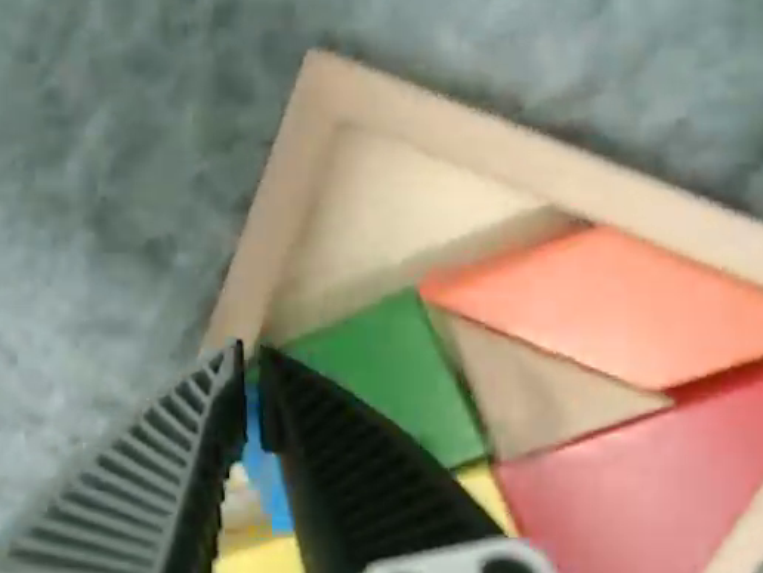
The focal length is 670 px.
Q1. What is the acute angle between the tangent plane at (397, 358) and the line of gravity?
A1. 87°.

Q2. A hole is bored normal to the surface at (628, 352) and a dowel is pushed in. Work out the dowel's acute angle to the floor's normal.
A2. 1°.

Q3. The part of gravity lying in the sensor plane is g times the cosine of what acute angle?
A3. 72°.

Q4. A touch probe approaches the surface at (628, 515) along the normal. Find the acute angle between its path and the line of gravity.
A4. 0°.

